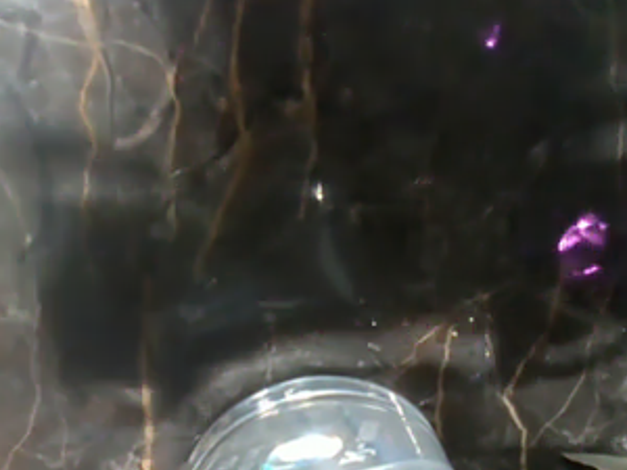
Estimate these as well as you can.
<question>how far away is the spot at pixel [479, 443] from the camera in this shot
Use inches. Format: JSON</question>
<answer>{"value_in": 10.8}</answer>
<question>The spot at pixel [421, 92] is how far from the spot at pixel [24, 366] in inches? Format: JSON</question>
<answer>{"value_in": 4.6}</answer>
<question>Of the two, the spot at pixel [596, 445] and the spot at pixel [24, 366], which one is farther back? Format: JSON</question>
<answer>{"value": "spot at pixel [596, 445]"}</answer>
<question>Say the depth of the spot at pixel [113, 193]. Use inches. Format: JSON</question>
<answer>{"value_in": 8.4}</answer>
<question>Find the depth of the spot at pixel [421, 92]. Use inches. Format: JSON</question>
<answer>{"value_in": 8.6}</answer>
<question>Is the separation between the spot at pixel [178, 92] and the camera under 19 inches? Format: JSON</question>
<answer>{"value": true}</answer>
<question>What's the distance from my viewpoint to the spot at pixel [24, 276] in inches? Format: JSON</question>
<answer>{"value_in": 8.5}</answer>
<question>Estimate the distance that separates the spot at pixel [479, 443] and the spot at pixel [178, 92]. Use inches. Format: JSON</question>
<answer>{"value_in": 5.4}</answer>
